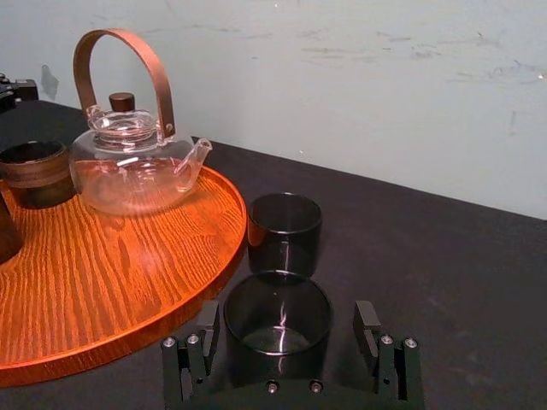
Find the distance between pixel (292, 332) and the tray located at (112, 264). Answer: About 7.1 in
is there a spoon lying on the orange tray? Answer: no, there's no spoon to be seen on the tray.
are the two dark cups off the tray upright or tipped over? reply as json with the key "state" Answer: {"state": "upright"}
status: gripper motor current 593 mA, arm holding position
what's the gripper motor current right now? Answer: the gripper motor current is 593 mA.
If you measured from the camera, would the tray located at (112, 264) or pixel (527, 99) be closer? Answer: The tray located at (112, 264)
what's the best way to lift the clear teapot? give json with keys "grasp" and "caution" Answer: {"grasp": "the tall curved handle over the top", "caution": "lift slowly and keep it level, it looks like fragile glass"}
